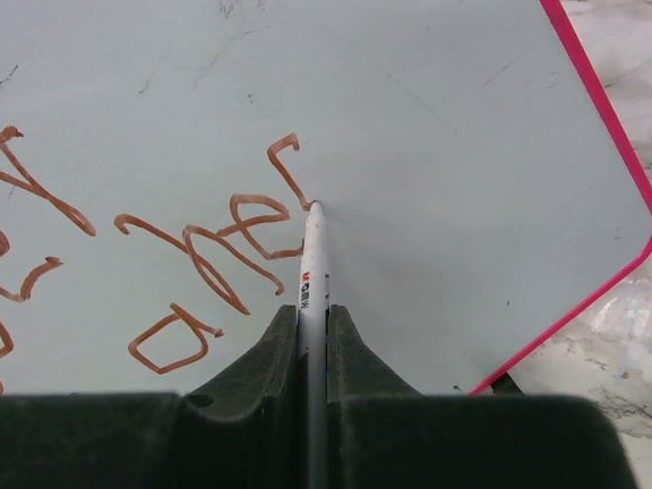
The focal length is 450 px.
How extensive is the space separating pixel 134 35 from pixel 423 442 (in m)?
0.15

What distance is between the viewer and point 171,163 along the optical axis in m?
0.16

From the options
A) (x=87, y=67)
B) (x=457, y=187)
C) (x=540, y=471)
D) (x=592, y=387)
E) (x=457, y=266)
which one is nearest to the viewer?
(x=540, y=471)

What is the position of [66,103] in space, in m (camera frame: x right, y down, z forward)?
(-0.085, -0.046, 0.148)

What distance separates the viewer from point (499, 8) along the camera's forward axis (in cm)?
16.1

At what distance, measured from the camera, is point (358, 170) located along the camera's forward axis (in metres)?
0.18

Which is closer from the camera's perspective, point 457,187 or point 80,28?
point 80,28

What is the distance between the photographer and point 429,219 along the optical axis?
197 mm

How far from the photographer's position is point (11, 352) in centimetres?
19.0

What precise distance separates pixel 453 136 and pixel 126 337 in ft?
0.54

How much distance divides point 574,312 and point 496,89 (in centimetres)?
14.2

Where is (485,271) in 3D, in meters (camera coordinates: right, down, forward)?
(0.079, 0.013, 0.218)

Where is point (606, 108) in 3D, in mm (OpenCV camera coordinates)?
(121, -59, 189)

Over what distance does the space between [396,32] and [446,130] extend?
0.141ft

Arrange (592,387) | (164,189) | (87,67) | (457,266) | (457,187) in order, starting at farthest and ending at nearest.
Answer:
1. (592,387)
2. (457,266)
3. (457,187)
4. (164,189)
5. (87,67)

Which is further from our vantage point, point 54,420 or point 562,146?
point 562,146

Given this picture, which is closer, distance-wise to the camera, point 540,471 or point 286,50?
point 540,471

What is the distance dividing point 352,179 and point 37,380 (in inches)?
6.54

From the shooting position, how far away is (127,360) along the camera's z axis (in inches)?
7.95

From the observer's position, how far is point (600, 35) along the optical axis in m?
0.28

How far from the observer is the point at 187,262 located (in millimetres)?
184

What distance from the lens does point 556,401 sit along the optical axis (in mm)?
35
